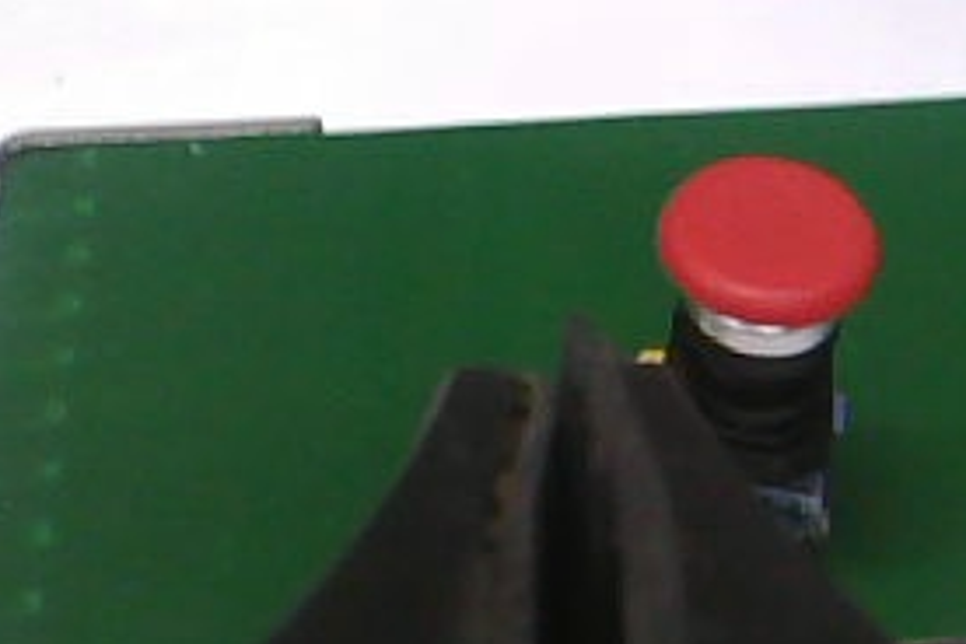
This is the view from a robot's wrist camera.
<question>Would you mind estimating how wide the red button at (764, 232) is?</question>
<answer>3.8 cm</answer>
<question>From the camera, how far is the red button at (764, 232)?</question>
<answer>29.2 cm</answer>
